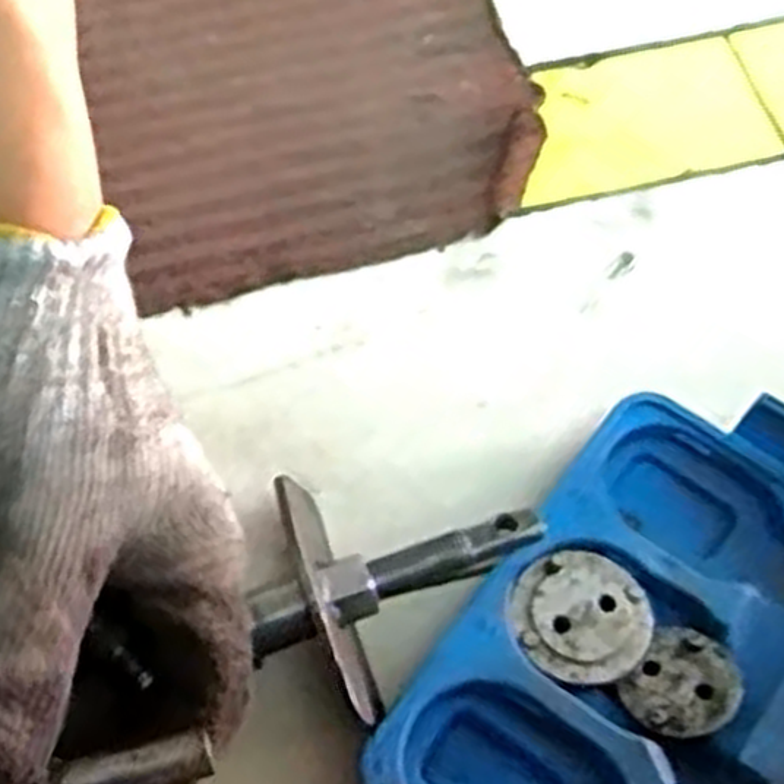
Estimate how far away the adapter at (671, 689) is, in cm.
41.6
